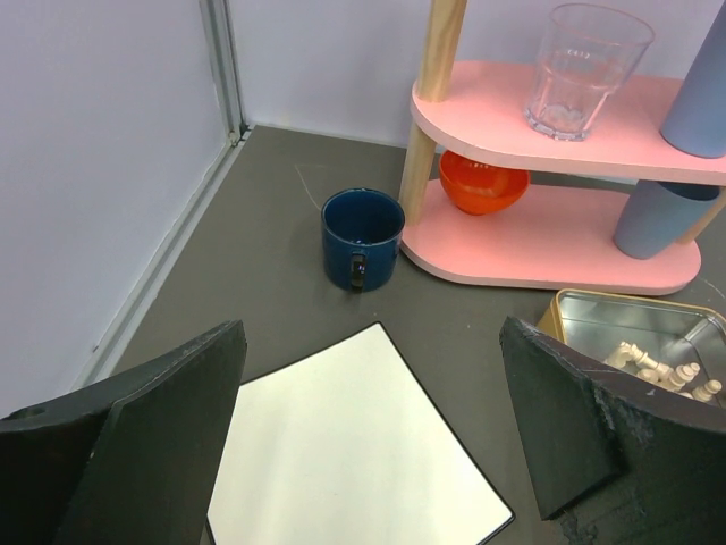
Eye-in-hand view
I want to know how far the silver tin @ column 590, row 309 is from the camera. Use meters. Approx. 0.488m.
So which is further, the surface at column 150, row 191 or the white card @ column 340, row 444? The surface at column 150, row 191.
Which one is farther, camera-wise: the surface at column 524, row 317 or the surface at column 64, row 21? The surface at column 524, row 317.
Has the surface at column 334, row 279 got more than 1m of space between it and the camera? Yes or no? No.
